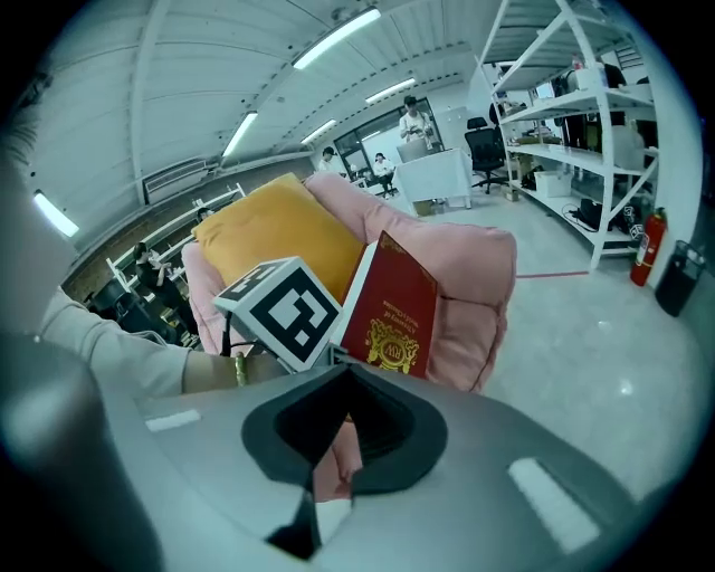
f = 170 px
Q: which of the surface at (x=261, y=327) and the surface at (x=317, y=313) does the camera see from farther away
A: Probably the surface at (x=317, y=313).
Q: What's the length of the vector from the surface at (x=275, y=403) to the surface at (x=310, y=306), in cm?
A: Close to 7.4 cm.
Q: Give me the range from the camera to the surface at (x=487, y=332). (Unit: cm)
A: Roughly 27.4 cm.
